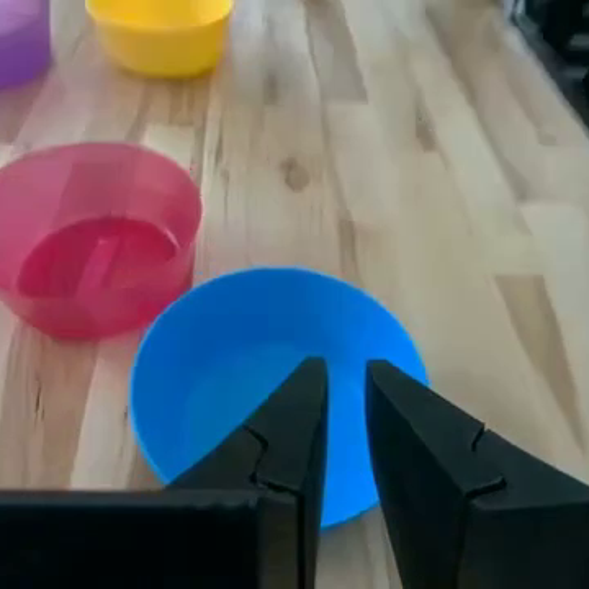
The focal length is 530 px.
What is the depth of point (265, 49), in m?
0.485
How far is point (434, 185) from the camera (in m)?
0.377
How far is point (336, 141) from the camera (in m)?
0.403
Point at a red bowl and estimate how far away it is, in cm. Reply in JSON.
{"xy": [77, 223], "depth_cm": 32.4}
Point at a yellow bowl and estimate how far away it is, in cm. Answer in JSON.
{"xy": [161, 35], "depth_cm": 40.2}
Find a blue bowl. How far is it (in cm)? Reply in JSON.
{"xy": [264, 318], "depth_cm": 26.1}
